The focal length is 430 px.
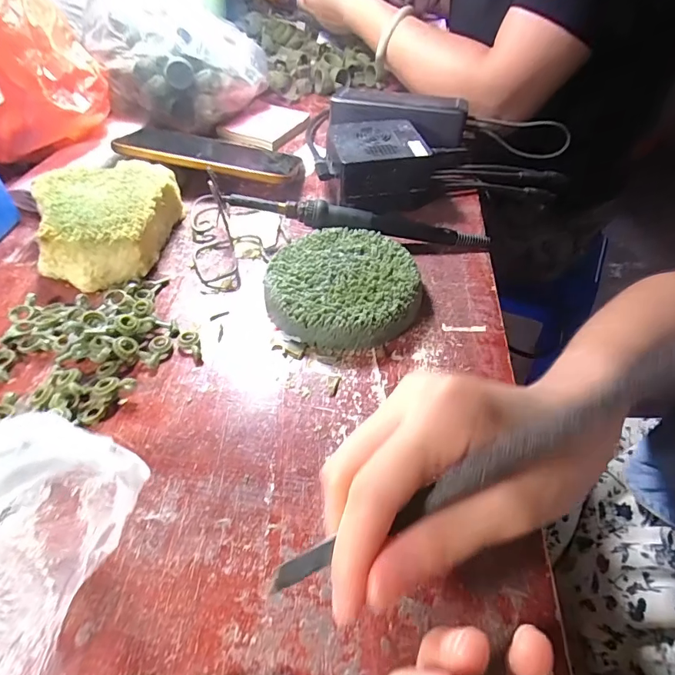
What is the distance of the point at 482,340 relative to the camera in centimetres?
28.1

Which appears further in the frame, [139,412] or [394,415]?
[139,412]

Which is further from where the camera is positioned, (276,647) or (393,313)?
(393,313)

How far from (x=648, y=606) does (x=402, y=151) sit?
365 mm

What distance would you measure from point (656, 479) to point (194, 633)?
0.318 metres

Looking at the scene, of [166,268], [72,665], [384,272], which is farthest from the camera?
[166,268]

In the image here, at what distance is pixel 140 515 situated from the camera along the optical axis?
0.671 ft

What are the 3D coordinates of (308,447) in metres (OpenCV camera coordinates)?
(-0.015, 0.058, 0.229)

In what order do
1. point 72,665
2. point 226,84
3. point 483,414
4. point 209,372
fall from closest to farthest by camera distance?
point 483,414, point 72,665, point 209,372, point 226,84

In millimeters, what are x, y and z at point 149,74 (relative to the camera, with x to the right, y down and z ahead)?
(-176, -246, 406)

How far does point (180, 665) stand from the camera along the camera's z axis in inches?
6.54

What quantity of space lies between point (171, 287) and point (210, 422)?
0.399ft

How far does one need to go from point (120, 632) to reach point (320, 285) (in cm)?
20.0

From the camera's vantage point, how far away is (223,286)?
313 millimetres

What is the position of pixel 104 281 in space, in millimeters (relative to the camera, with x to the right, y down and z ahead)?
(-164, -39, 304)

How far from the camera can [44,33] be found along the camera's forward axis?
34.0cm

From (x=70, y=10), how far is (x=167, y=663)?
619mm

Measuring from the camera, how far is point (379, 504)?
0.134 m

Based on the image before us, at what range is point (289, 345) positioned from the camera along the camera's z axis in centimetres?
27.4

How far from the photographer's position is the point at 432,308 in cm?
30.0

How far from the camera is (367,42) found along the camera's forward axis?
56.3 cm

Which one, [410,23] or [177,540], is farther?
[410,23]

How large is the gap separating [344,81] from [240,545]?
1.822 feet
